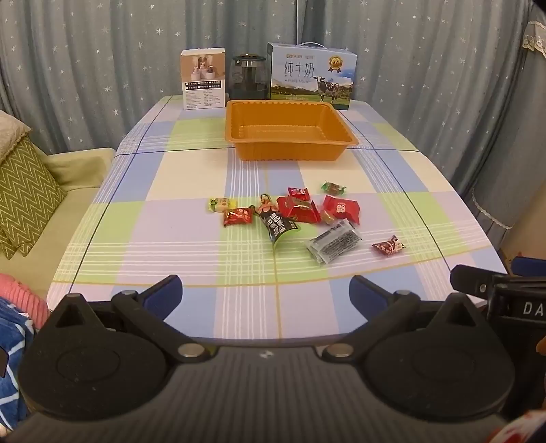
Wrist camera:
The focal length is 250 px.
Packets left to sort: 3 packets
Which is farther from the spot the photo was taken from, pixel 160,332 or the checked pastel tablecloth table near 191,245? Use a full sentence.
Of the pair pixel 160,332 and the checked pastel tablecloth table near 191,245, the one farther out is the checked pastel tablecloth table near 191,245.

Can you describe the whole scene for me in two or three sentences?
A table with a pastel checked cloth stands in front of grey curtains, with several small snack packets scattered across it. At the back are an empty orange bin, a dark jar and two printed boxes. Black gripper parts show along the bottom edge, and part of a cushioned seat is on the left.

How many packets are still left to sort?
There are 3 packets left to sort.

I need to know: is pixel 299,72 nearer the camera than pixel 367,226 is? (yes/no)
no

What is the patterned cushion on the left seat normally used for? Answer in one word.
Comfort

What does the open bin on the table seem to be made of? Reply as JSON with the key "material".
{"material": "plastic"}

checking depth order, pixel 355,107 or pixel 385,199 nearer the camera? Use a full sentence.
Between pixel 385,199 and pixel 355,107, the nearer to the camera turns out to be pixel 385,199.

how far away is pixel 208,40 from the camera in this shot
Use a full sentence.
The depth of pixel 208,40 is 749 mm.

